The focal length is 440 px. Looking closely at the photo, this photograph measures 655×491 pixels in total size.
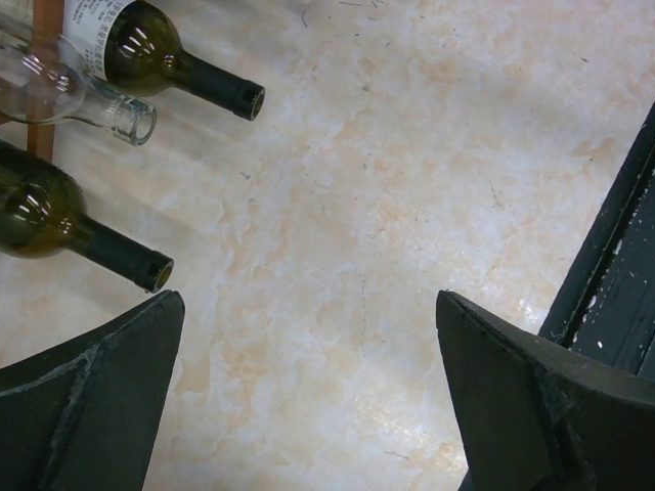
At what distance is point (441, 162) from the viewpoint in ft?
1.465

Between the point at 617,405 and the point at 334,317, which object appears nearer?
the point at 617,405

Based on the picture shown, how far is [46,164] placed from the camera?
1.036 feet

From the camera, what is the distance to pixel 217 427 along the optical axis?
1.218 feet

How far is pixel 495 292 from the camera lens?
422 millimetres

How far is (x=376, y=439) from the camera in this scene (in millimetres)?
383

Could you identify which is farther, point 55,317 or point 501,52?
point 501,52

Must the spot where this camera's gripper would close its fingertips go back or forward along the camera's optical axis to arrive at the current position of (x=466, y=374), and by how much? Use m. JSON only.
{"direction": "back", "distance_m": 0.026}

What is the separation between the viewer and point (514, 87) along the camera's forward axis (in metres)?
0.474

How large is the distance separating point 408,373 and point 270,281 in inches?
5.86

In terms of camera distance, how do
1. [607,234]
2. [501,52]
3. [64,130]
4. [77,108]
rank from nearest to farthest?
[77,108]
[64,130]
[607,234]
[501,52]

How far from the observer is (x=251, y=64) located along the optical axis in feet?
1.475

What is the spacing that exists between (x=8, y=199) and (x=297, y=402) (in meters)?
0.272

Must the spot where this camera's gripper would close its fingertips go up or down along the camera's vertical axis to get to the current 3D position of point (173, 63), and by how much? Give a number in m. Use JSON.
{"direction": "up", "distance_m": 0.164}

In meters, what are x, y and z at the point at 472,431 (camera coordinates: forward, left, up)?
(0.119, -0.038, -0.049)

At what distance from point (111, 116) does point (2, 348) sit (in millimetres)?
242

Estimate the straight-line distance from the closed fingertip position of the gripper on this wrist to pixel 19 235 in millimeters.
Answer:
256

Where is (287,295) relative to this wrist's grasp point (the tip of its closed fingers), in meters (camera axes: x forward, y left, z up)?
(0.253, 0.030, -0.026)

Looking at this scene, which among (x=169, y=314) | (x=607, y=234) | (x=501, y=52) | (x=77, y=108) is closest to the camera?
(x=169, y=314)

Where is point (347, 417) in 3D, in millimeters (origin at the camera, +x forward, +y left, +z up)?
(384, -17, -150)

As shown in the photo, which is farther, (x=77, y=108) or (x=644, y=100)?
(x=644, y=100)

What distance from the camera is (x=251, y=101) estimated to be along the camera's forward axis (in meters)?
0.348

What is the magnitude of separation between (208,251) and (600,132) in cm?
41.9

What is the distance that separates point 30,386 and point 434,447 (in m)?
0.379

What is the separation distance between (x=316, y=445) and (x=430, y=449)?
99 mm

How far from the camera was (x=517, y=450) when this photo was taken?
9.4cm

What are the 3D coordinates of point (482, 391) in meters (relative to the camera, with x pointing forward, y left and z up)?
(0.112, -0.039, -0.037)
